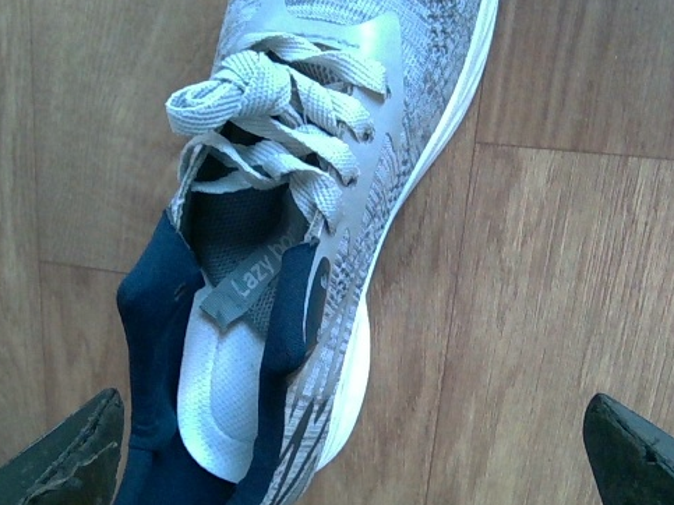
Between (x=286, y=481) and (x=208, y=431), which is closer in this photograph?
(x=286, y=481)

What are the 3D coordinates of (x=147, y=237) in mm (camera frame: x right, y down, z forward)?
(-92, -7, 266)

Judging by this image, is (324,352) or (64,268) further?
(64,268)

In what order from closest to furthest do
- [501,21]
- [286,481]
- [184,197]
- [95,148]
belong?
1. [184,197]
2. [286,481]
3. [501,21]
4. [95,148]

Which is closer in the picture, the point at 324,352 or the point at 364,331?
the point at 324,352

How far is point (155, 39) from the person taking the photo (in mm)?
251

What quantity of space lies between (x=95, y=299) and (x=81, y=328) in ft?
0.064

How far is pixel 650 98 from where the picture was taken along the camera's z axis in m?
0.210

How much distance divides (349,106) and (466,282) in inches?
4.38

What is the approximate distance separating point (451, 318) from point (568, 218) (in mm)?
61

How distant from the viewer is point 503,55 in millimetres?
220

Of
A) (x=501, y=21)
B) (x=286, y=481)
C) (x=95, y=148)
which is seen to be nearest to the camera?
(x=286, y=481)

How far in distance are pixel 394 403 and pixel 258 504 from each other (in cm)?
9.7

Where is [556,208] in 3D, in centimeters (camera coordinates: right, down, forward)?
(8.5, -1.7, 22.3)

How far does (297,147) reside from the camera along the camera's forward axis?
0.150 metres

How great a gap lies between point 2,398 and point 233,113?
0.263 metres

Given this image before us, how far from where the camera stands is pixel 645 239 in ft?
0.711

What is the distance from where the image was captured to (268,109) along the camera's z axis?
0.469ft

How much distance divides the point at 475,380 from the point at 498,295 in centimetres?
3.9

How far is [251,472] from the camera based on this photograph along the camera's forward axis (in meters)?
0.166

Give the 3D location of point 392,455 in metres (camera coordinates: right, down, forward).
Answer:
(0.026, 0.094, 0.254)

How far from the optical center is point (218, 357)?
0.716 ft

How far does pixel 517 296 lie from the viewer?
0.757 feet
